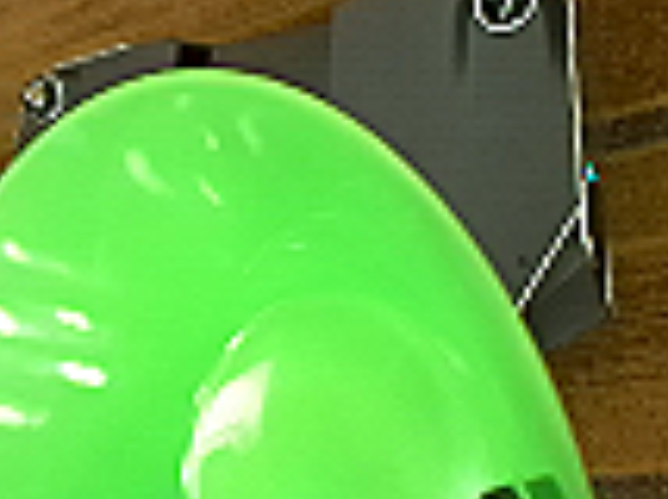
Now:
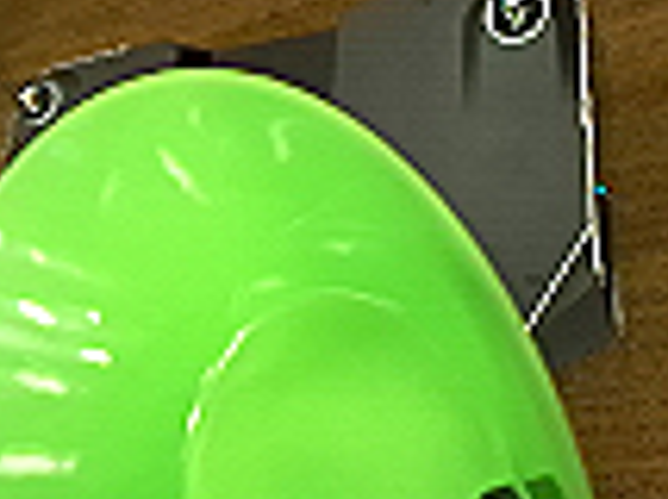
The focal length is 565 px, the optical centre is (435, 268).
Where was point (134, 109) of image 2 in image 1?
on the gripper
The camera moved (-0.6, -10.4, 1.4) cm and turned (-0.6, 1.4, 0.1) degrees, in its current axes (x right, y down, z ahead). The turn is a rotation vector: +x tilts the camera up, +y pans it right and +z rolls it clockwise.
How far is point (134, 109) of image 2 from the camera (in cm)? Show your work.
Match in image 1: it moves with the camera, so can't triangulate
Depth ≈ 16.1 cm
